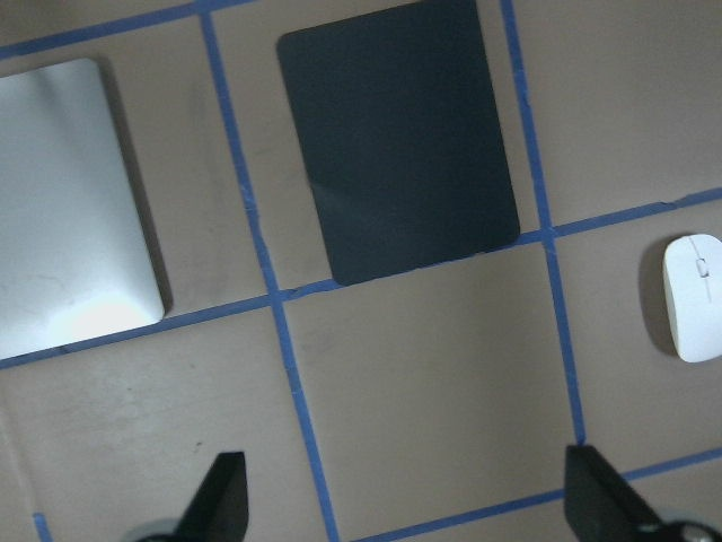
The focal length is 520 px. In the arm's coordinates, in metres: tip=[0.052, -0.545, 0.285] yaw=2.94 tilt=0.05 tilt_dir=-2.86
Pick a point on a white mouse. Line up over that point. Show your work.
White mouse: pixel (693, 256)
Spot straight below the gripper: (365, 314)
Offset right in the image: about 0.286 m
Offset up in the image: about 0.045 m
Image right, in the arm's axes = (cos(yaw), sin(yaw)) = (cos(2.94), sin(2.94)) = (-0.980, 0.200)
Image up, in the arm's axes = (-sin(yaw), cos(yaw)) = (-0.200, -0.980)
Move = offset right * image right + offset up * image up = 0.286 * (-0.980, 0.200) + 0.045 * (-0.200, -0.980) = (-0.289, 0.013) m
Goal = tip + move = (0.052, -0.545) + (-0.289, 0.013) = (-0.237, -0.532) m
Distance to move = sqrt((-0.289)^2 + 0.013^2) = 0.289 m
Already lined up (within 0.02 m)? 0.289 >= 0.02, so no
